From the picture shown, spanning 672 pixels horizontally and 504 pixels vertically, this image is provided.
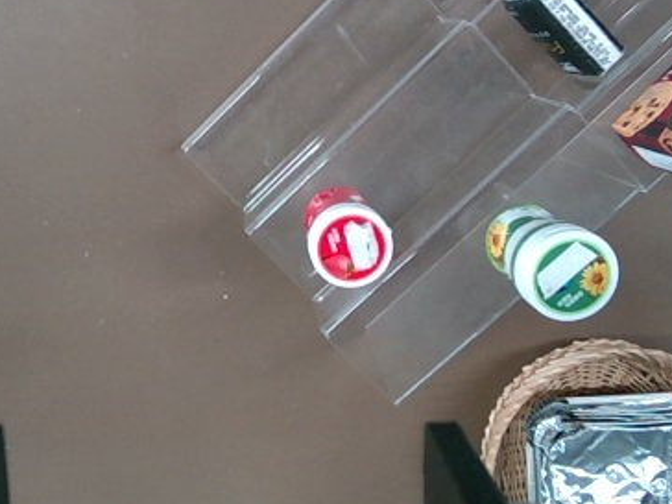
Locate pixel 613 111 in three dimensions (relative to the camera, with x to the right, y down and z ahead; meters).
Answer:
(0.191, -0.098, 0.521)

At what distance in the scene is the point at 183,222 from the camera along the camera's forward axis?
2.038 ft

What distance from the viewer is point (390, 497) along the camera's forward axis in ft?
2.300

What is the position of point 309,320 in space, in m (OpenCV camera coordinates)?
(-0.024, 0.059, 0.653)

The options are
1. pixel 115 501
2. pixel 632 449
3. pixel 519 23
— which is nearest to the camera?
pixel 519 23

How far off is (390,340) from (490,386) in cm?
11.4

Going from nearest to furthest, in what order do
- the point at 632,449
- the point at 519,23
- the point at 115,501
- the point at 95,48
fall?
the point at 519,23 < the point at 95,48 < the point at 632,449 < the point at 115,501

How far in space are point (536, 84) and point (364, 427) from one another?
0.335m

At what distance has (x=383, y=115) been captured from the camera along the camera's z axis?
0.608m

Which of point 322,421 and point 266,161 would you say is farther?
point 322,421

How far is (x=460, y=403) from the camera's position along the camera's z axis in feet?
2.263

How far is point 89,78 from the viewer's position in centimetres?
58.3

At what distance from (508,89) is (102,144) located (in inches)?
13.52

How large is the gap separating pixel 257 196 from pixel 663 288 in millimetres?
357

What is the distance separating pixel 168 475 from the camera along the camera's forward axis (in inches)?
26.88

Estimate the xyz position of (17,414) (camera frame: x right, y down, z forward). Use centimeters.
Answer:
(-28.8, 14.7, 65.8)

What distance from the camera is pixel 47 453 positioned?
26.38 inches

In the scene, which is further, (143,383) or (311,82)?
(143,383)

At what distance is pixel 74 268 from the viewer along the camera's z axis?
62.6cm

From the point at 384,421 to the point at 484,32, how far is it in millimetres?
351

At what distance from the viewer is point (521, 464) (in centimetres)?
67.0

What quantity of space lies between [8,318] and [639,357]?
54.4 cm
